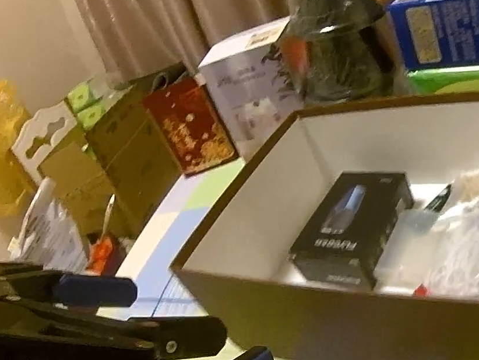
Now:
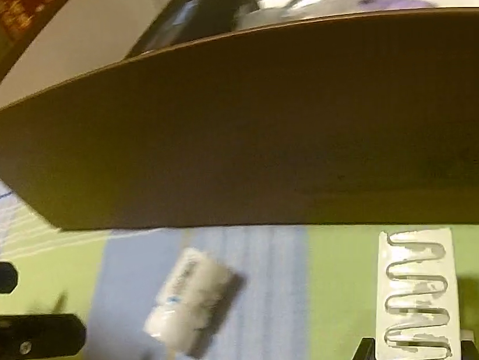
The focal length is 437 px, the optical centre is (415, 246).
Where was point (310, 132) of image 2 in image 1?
[465, 346]
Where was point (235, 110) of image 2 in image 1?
[421, 329]
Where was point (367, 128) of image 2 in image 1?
out of view
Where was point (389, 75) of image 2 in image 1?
out of view
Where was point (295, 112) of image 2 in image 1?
[458, 336]
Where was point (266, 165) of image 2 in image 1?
[431, 356]
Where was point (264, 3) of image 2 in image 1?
[413, 188]
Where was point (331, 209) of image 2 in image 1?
out of view
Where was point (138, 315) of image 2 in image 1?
out of view
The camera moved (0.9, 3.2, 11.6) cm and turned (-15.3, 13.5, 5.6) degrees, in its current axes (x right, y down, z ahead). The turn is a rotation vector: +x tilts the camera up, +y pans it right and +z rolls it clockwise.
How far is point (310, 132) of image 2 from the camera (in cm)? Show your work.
Same point in image 1: (465, 346)
Lens distortion: too large to triangulate
Estimated depth ≈ 15.5 cm
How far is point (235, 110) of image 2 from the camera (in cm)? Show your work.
Same point in image 1: (421, 329)
Lens distortion: too large to triangulate
Estimated depth ≈ 14.4 cm
